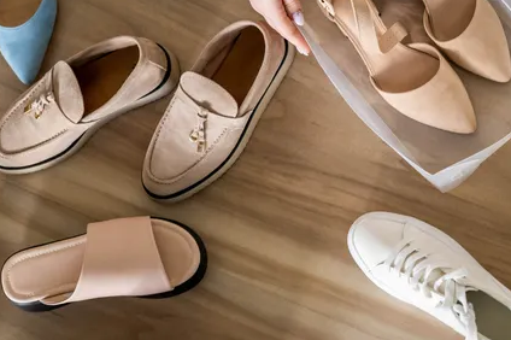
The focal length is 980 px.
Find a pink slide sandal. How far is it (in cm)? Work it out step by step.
Location: (106, 263)
Edges: (3, 282), (203, 248)
Apparent size = sqrt((203 - 3)**2 + (282 - 248)**2) = 203 px
Actual size ~ 23.4 cm
Depth = focal length * actual size / apparent size = 980 * 23.4 / 203 = 113.0 cm
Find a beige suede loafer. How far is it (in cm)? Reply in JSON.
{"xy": [81, 101], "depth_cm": 113.7}
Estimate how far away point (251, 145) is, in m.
1.173
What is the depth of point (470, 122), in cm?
112.0
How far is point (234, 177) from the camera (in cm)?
116.9
